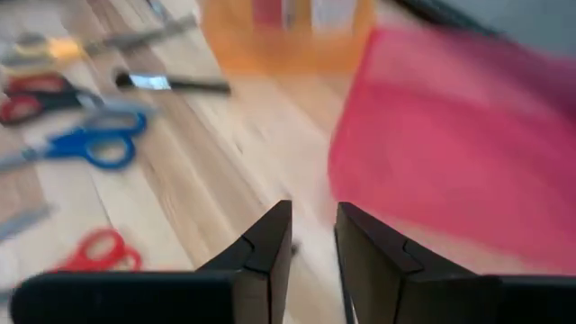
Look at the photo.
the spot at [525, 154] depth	29.9 centimetres
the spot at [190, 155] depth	30.1 centimetres
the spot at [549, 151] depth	30.0 centimetres
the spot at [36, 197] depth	28.1 centimetres
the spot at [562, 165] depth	29.2 centimetres
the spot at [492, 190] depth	28.0 centimetres
